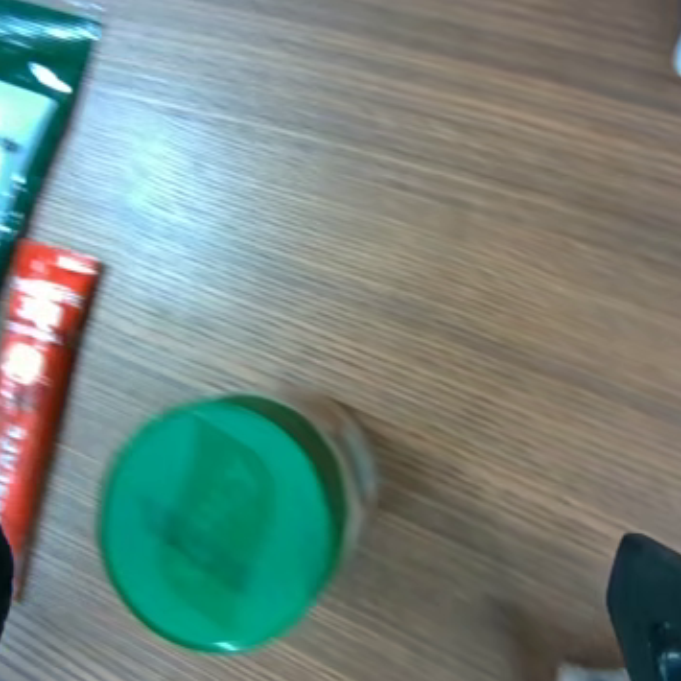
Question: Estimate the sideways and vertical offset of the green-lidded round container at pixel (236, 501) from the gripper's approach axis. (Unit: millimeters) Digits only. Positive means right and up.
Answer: -18, -28

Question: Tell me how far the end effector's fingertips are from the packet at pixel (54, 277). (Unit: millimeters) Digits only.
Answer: 206

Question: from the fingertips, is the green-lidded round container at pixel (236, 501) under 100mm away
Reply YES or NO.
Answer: YES

